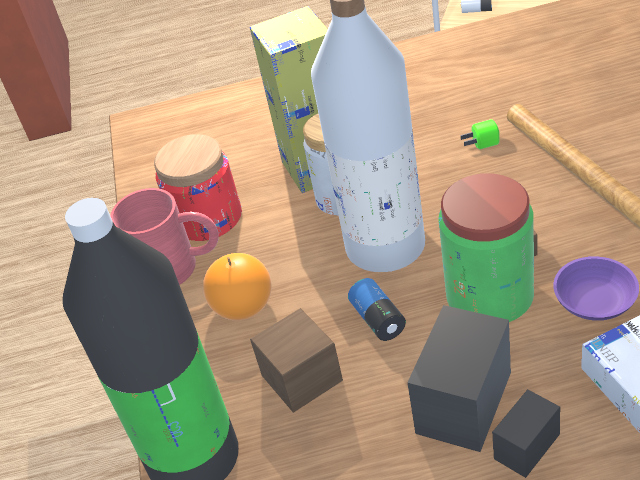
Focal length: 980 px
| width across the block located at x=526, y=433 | 6.8 cm |
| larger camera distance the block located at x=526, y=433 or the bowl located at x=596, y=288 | The bowl |
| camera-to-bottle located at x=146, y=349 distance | 74.6 cm |
